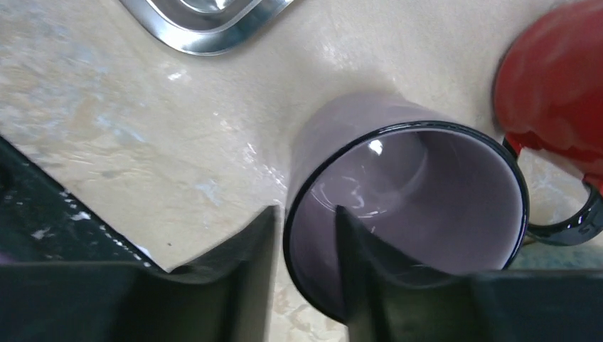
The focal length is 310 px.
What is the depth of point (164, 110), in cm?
17.3
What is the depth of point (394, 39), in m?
0.163
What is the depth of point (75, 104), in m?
0.170
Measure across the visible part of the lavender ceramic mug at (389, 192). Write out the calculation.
Physical size ≈ 8.2 cm
Edge pixels: (285, 227), (510, 153)
Apparent size = sqrt((510 - 285)^2 + (227 - 153)^2) = 237 px
